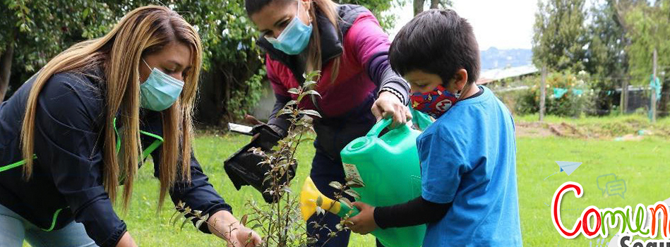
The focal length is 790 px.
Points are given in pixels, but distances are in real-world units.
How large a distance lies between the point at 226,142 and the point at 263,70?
7.54 feet

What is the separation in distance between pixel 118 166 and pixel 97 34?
4438 mm

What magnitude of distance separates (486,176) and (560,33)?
30.6m

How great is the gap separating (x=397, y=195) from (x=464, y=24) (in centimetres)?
51

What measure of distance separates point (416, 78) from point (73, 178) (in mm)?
910

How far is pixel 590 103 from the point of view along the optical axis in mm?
20508

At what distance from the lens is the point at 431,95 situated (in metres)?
2.06

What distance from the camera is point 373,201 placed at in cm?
224

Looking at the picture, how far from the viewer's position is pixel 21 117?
6.80 ft

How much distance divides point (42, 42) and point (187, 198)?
4570mm

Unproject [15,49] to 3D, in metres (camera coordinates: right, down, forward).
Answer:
(-3.00, -0.69, 7.45)

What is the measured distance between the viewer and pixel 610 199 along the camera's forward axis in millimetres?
6762

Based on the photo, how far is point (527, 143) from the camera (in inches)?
470

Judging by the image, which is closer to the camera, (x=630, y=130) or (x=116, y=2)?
(x=116, y=2)

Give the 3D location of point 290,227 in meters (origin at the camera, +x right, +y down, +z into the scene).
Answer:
(-0.12, 0.28, 2.13)

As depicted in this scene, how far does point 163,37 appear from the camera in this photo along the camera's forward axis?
210 cm

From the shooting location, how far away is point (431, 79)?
205cm

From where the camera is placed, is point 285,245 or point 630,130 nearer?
point 285,245

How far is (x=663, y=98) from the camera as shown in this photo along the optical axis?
71.2 feet

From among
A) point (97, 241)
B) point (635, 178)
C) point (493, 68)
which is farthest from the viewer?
point (493, 68)

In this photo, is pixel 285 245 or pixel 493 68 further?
pixel 493 68

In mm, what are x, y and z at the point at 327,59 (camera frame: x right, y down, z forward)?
(-26, -219, 2698)

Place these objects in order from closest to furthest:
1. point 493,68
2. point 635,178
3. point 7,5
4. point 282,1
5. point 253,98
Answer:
point 282,1, point 7,5, point 635,178, point 253,98, point 493,68
